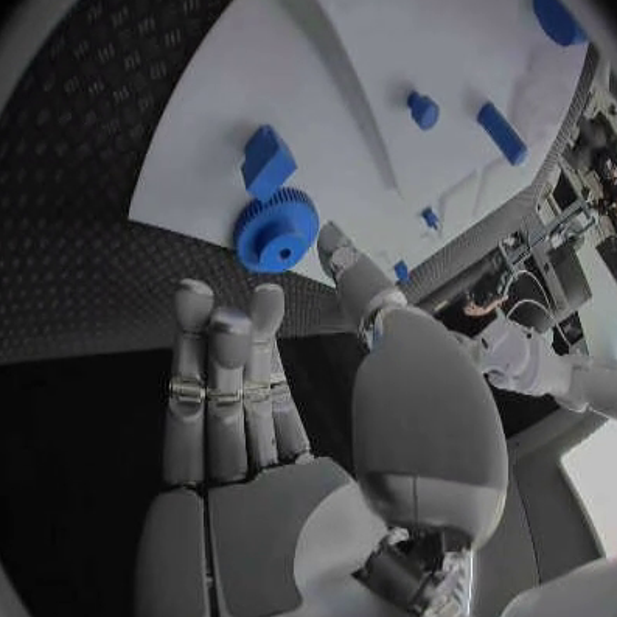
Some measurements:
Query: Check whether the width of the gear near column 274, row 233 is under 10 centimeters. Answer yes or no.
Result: Yes.
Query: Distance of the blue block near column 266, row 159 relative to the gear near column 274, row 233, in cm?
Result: 4.9
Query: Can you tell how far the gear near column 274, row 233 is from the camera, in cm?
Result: 12.2
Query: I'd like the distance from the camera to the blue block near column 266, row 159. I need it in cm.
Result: 7.3
